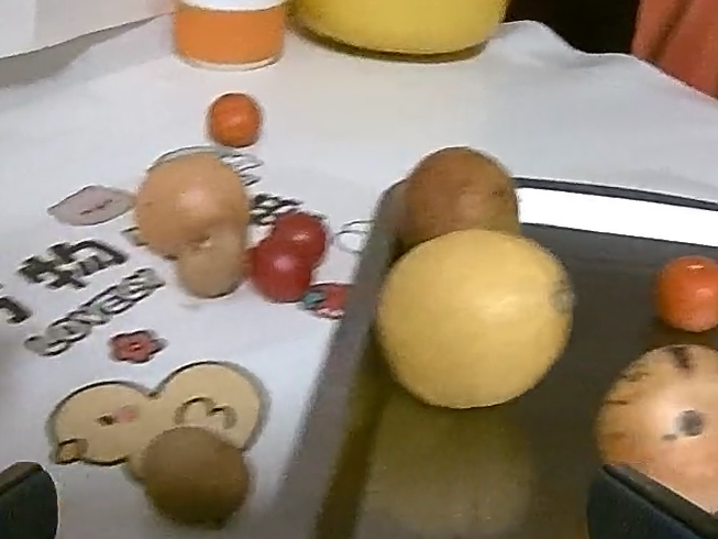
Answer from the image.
For the brown ball, the width is 0.029 m.
